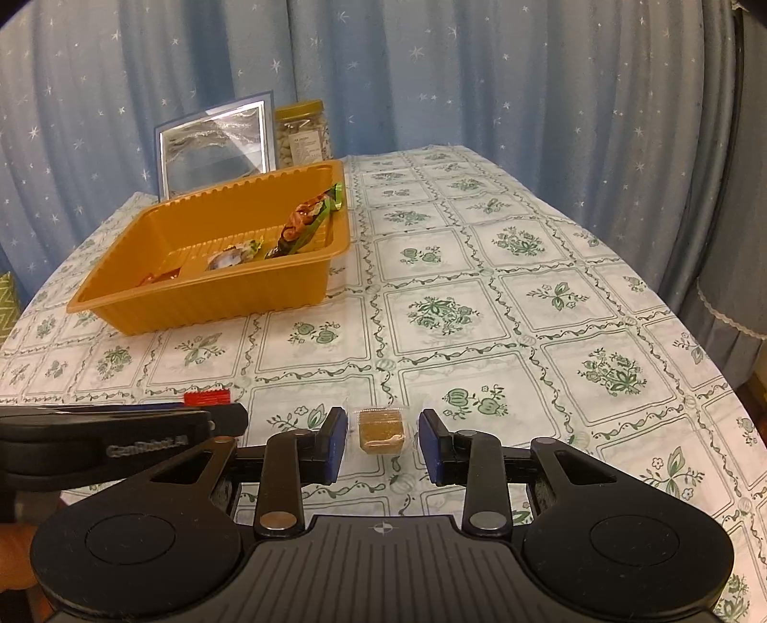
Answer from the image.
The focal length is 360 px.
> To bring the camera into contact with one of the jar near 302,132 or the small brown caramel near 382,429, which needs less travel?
the small brown caramel
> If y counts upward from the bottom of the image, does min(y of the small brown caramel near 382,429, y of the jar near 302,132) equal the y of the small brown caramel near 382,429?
yes
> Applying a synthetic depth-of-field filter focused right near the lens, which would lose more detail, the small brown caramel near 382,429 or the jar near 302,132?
the jar
